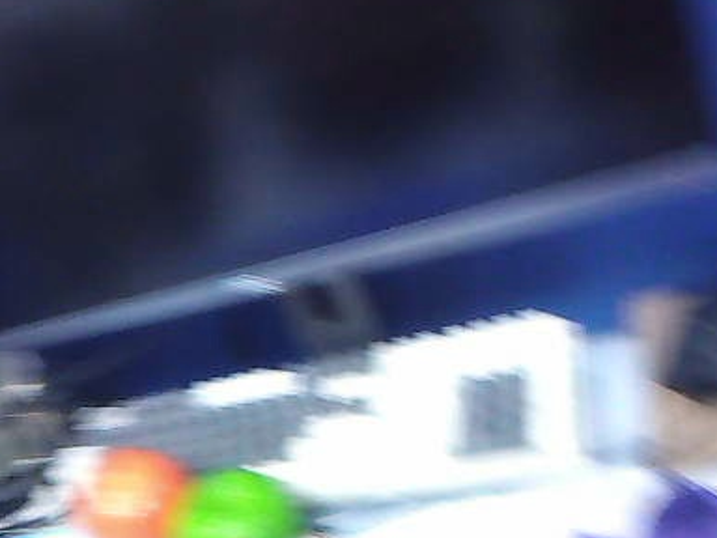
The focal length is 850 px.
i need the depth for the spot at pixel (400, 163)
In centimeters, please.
50.9 centimeters
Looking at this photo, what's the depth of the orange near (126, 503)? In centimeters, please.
57.0 centimeters
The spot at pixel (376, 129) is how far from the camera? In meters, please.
0.501 meters
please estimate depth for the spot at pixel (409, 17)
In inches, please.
18.3 inches
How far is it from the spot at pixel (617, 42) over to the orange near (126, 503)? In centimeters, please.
41.9 centimeters
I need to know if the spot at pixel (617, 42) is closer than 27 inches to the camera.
Yes
